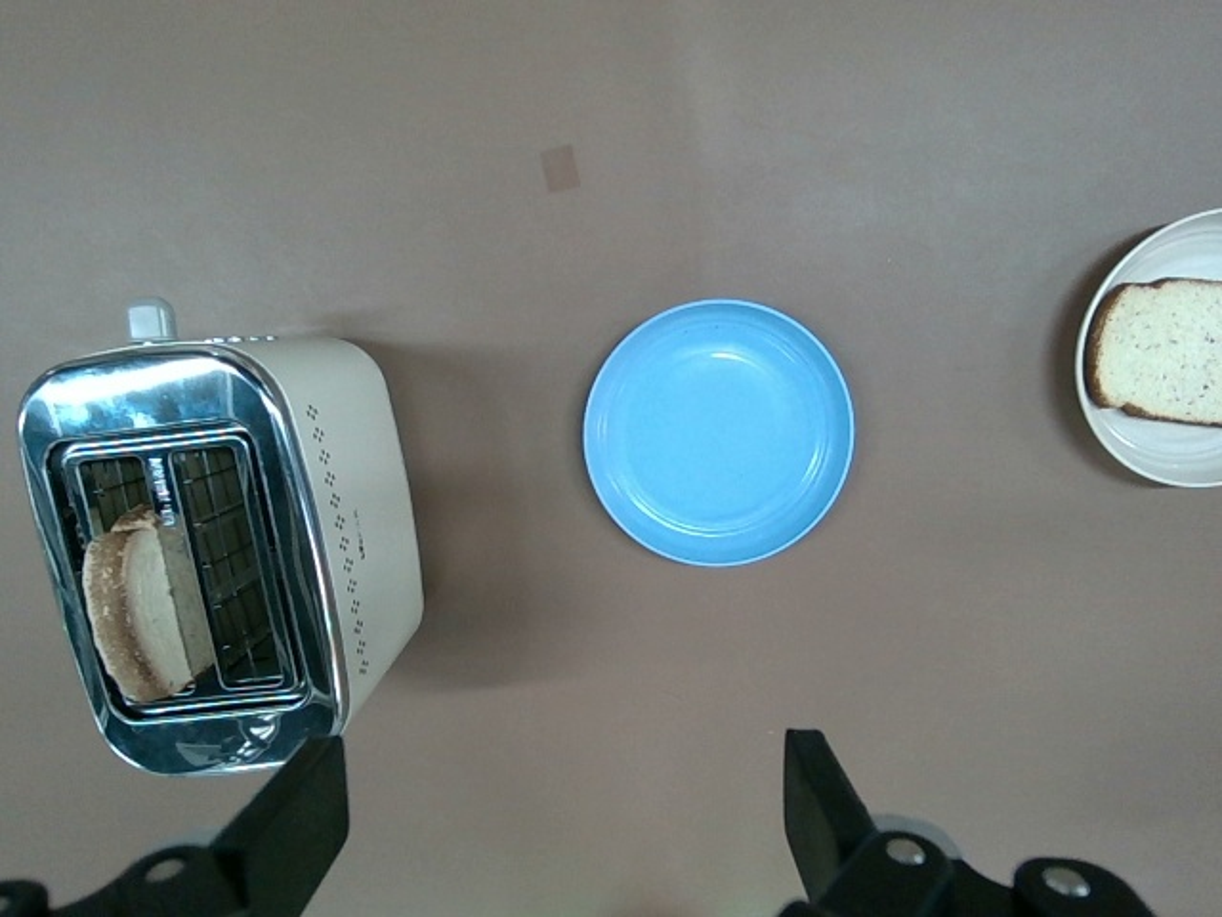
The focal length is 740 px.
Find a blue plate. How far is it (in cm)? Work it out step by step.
Position in the image: (718, 409)
Opposite edges: (585, 432), (852, 432)
Apparent span = 852 - 585 = 267 px
Physical span ≈ 19.7 cm
Depth = focal length × physical span / apparent span = 740 × 19.7 / 267 = 54.6 cm
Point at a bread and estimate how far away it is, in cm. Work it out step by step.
Position in the image: (142, 583)
Opposite edges: (122, 517), (167, 696)
Apparent span = √((167 - 122)² + (696 - 517)²) = 185 px
Physical span ≈ 9.9 cm
Depth = focal length × physical span / apparent span = 740 × 9.9 / 185 = 39.6 cm
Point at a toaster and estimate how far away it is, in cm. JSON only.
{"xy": [256, 444], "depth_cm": 39.3}
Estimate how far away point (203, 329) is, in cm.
56.2
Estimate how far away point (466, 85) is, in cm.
52.5
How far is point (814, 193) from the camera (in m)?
0.534
